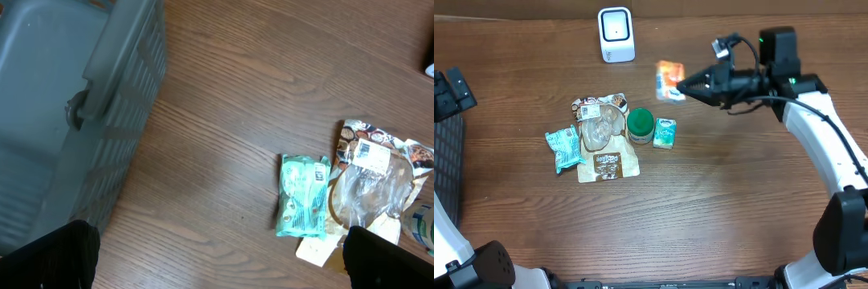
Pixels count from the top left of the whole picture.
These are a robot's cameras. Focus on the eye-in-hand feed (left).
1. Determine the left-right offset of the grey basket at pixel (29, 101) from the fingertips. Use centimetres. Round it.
27 centimeters to the left
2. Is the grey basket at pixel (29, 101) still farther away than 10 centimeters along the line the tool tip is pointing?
Yes
